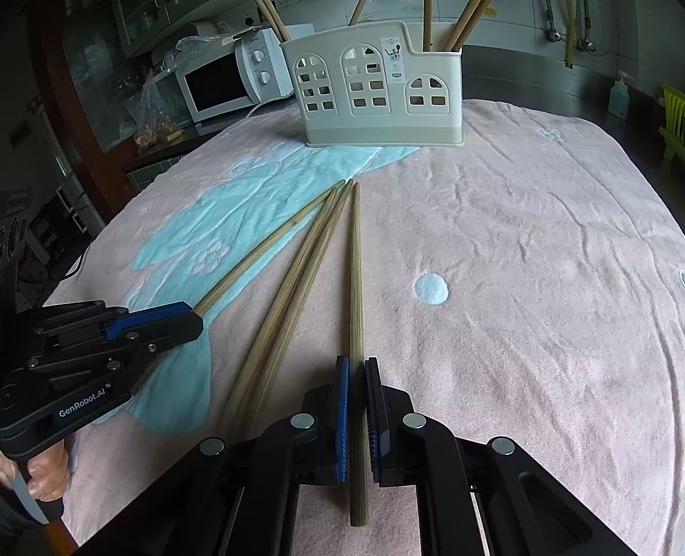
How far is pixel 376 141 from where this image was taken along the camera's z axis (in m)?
0.306

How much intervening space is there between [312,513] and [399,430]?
2.52 inches

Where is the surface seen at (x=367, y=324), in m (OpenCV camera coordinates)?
(0.013, 0.024, 0.149)

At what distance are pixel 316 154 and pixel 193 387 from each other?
27.6 centimetres

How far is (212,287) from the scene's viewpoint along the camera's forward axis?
19.5 cm

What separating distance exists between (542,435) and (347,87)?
1.113 ft

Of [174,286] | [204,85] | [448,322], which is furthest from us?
[204,85]

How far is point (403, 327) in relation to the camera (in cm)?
14.3

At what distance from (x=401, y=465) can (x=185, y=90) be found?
1214mm

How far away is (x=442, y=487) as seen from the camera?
0.047 meters

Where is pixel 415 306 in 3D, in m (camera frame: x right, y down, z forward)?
(0.039, 0.015, 0.150)

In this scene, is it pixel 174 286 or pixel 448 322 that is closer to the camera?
pixel 448 322

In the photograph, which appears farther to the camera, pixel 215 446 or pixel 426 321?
pixel 426 321

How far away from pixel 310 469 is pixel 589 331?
5.99 inches

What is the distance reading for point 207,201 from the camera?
0.298m

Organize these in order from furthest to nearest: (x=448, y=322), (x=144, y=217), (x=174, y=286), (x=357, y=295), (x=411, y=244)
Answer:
(x=144, y=217)
(x=174, y=286)
(x=411, y=244)
(x=357, y=295)
(x=448, y=322)

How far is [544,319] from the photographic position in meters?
0.125

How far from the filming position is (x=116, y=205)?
0.989 m

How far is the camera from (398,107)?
0.266 m

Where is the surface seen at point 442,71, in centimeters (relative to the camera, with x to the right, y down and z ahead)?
(9.6, -20.7, 22.1)

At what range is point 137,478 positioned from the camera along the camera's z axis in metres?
0.104

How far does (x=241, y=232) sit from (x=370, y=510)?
0.720 ft

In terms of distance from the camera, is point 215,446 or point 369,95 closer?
point 215,446
